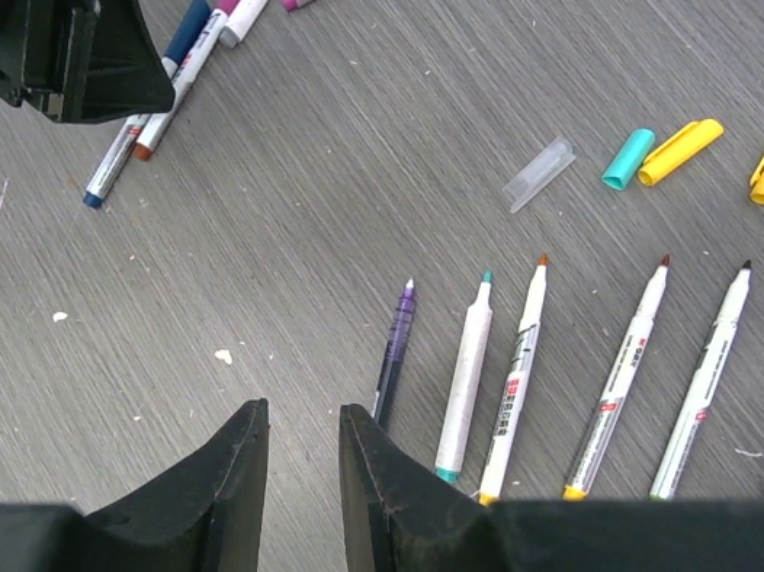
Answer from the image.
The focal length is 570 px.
<question>Could you tell me how far to the left or right the teal cap near (639, 144) is from the fingers?</question>
<answer>right 171 mm</answer>
<question>how far left-right is the blue cap near (193, 21) relative to the hand</question>
<answer>left 67 mm</answer>
<question>Check whether the purple pen near (397, 346) lies right of the TCP.</question>
<answer>yes</answer>
<question>how much further forward from the fingertips to the blue cap near (193, 21)</question>
<answer>281 mm</answer>
